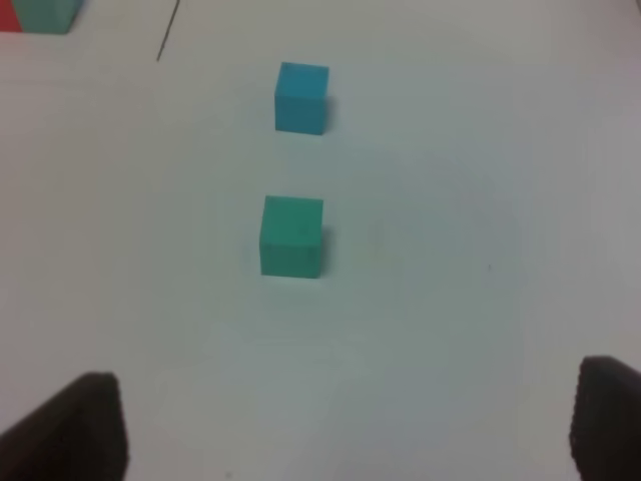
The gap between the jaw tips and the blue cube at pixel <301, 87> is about 39.8 cm.
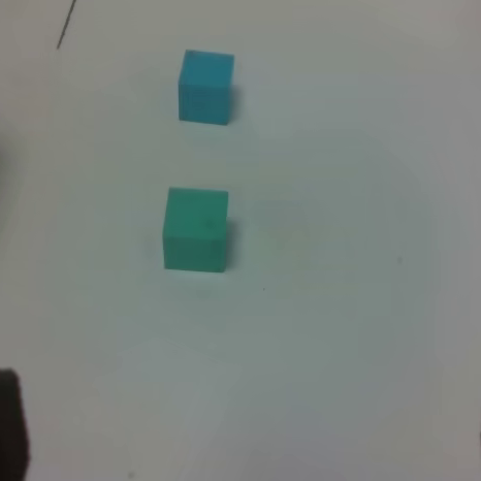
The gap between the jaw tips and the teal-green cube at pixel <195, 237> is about 27.7 cm.
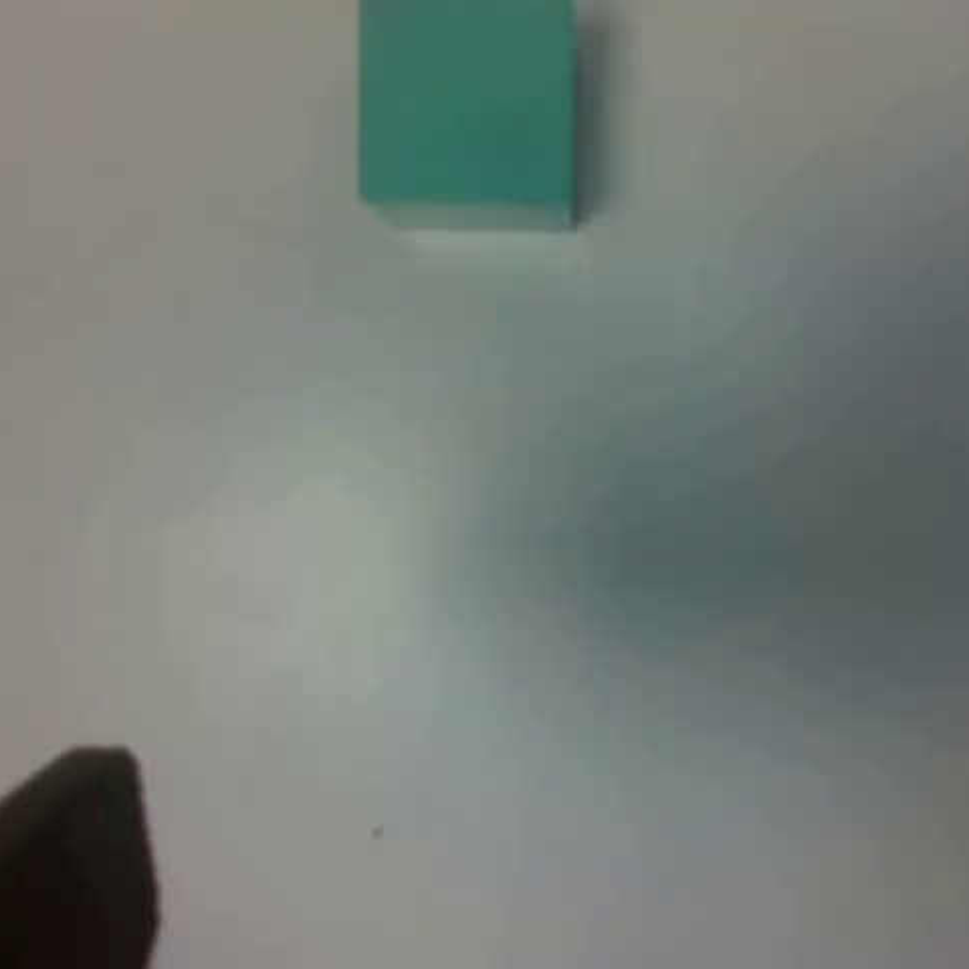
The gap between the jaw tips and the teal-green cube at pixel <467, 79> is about 15.3 cm.
